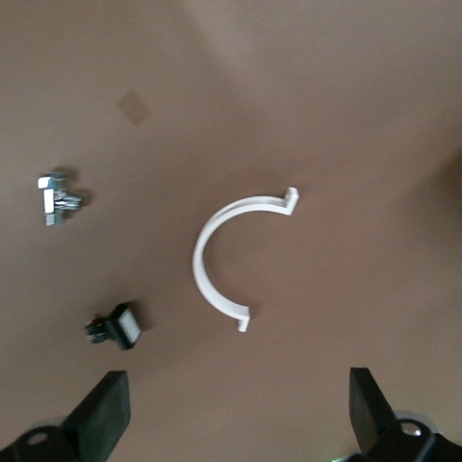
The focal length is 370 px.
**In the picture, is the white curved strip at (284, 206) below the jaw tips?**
No.

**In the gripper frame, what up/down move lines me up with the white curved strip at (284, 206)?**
It's 0.072 meters up.

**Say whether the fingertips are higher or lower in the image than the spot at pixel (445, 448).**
The fingertips are higher in the image.

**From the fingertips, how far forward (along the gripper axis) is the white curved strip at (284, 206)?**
0.274 meters from the fingertips.

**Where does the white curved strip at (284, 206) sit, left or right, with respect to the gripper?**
That's right.

